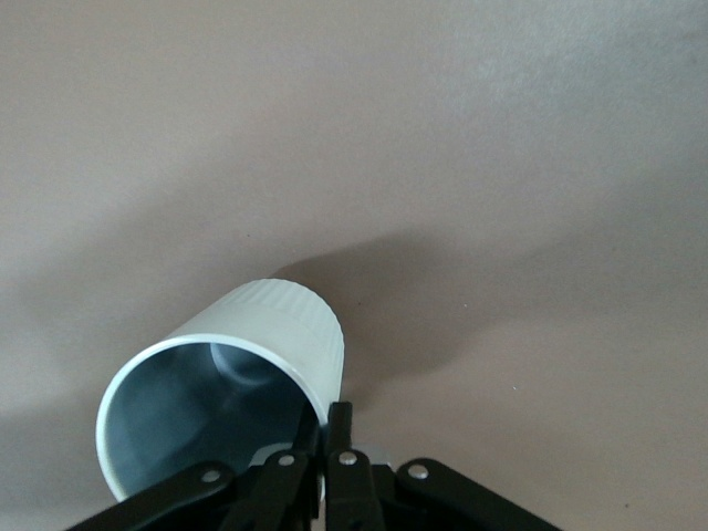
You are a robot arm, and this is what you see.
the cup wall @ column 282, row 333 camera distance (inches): 6.3
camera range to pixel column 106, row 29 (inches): 9.2
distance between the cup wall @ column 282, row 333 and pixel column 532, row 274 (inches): 5.7
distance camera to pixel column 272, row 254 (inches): 9.9
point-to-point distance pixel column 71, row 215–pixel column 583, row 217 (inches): 11.7
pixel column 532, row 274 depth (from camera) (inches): 9.2
